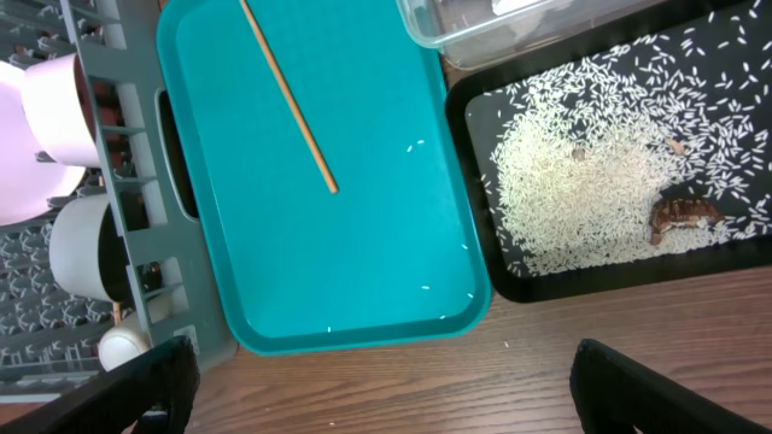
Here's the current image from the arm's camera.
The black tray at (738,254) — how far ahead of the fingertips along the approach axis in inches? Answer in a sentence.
To be level with the black tray at (738,254), the gripper must still advance 6.8 inches.
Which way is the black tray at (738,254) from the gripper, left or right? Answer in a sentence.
Horizontally, the black tray at (738,254) is offset from the gripper to the right.
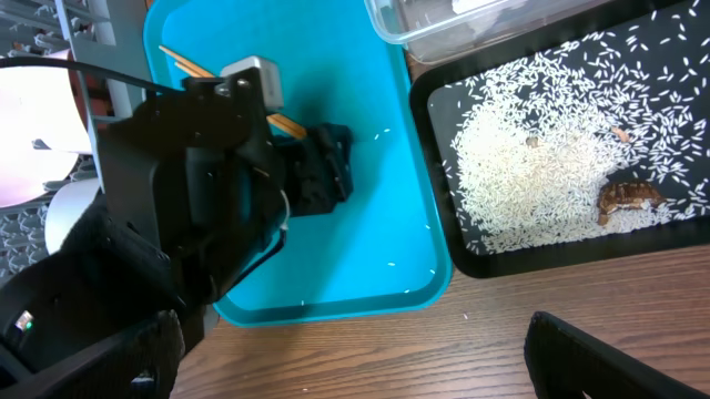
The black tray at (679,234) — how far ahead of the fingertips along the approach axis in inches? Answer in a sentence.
To be level with the black tray at (679,234), the gripper must still advance 6.7 inches.
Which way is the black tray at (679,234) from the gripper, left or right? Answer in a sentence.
Horizontally, the black tray at (679,234) is offset from the gripper to the right.
